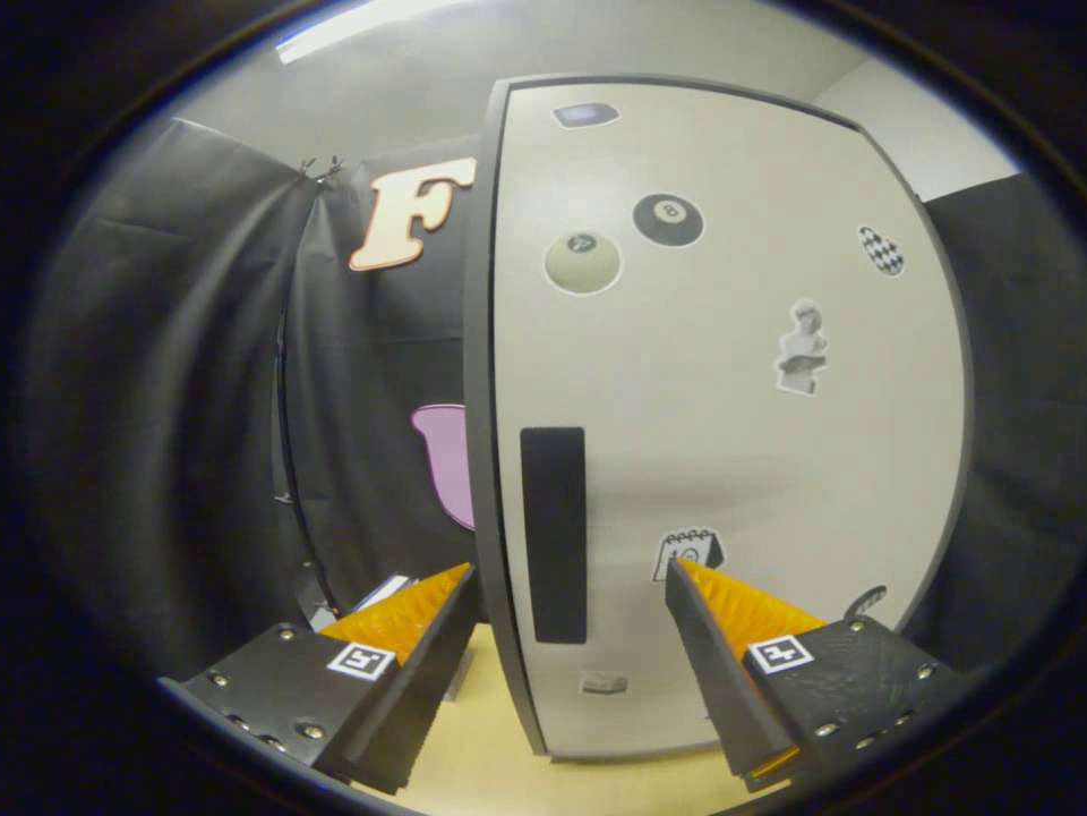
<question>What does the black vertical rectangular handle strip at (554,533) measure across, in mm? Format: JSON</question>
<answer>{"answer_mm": 33}</answer>
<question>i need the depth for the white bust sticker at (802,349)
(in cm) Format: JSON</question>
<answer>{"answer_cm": 18.1}</answer>
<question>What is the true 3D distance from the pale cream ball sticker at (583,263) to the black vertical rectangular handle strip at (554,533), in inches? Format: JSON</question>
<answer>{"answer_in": 6.7}</answer>
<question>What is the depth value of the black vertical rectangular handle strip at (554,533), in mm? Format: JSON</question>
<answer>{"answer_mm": 191}</answer>
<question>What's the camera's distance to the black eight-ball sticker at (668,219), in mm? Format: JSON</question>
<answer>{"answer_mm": 181}</answer>
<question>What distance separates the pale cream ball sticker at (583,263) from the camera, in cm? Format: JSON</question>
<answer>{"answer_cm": 18.7}</answer>
